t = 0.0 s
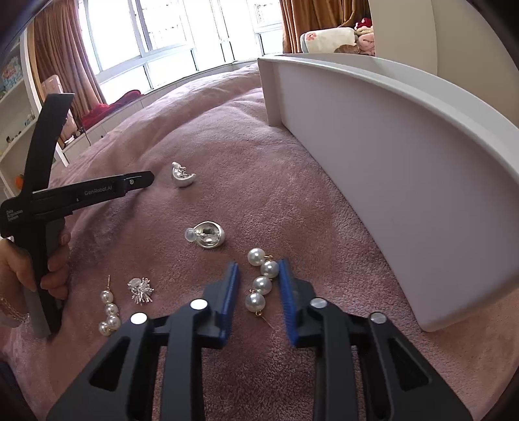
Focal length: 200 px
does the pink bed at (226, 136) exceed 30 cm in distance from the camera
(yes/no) No
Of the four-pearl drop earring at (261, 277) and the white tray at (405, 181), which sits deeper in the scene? four-pearl drop earring
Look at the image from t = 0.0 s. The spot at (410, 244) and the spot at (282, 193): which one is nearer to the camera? spot at (410, 244)
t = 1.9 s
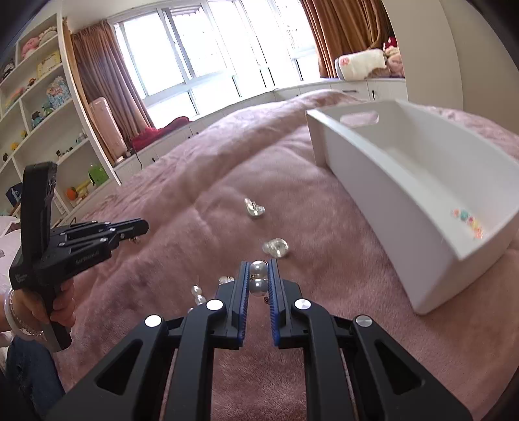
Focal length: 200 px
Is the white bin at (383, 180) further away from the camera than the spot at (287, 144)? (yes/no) No
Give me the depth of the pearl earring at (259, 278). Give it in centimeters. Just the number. 11.1
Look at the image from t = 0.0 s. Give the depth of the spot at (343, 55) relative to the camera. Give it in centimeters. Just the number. 19.3
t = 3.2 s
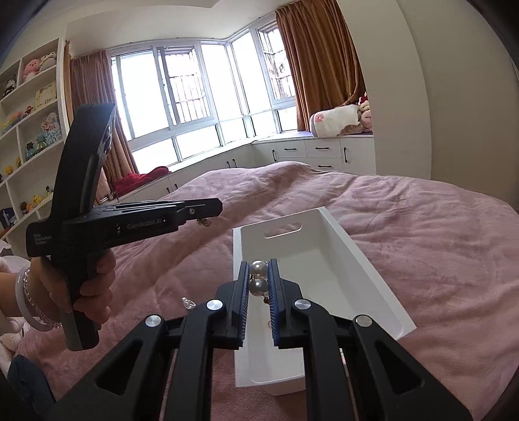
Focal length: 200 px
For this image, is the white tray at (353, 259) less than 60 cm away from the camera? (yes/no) Yes
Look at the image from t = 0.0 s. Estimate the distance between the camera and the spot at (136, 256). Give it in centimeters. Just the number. 13.8
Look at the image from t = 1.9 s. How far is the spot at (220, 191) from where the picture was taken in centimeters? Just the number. 33.0
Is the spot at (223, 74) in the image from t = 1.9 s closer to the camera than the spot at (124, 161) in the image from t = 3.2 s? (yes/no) No
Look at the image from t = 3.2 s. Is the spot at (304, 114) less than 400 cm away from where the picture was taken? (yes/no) Yes
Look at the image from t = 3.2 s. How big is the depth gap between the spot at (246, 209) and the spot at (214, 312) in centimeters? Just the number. 55.5
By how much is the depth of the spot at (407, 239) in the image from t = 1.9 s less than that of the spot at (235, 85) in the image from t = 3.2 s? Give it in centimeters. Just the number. 248.9
